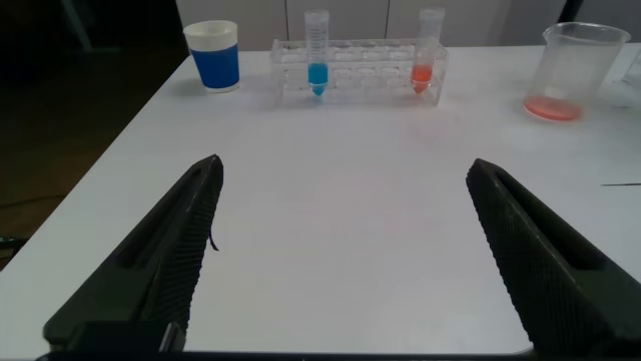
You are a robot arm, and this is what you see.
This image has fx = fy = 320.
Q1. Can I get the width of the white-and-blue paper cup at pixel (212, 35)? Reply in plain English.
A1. The white-and-blue paper cup at pixel (212, 35): about 64 millimeters.

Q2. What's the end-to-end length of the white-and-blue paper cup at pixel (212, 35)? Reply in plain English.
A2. It's 106 millimeters long.

